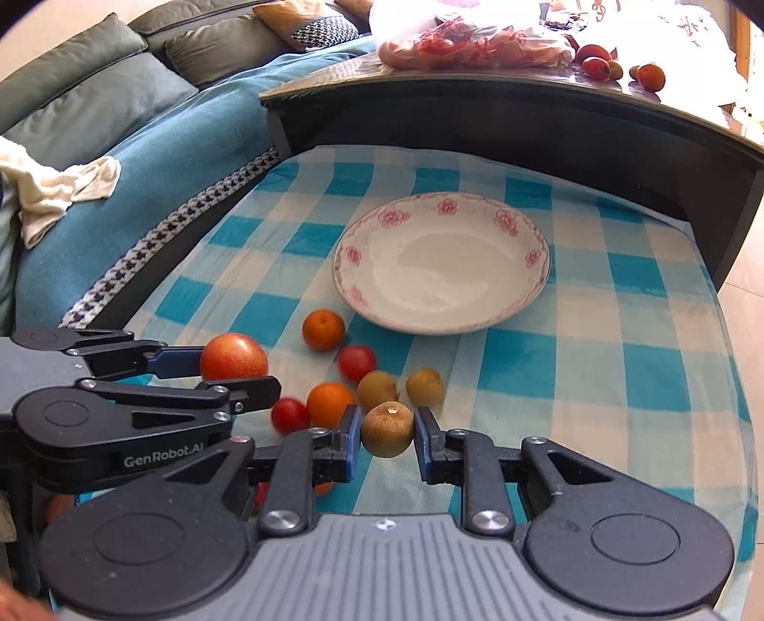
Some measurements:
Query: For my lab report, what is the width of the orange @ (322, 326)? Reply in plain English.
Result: 34 millimetres or so.
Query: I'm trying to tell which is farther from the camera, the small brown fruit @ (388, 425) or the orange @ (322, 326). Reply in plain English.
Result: That's the orange.
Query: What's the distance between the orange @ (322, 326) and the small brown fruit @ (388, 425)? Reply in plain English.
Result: That's roughly 158 millimetres.
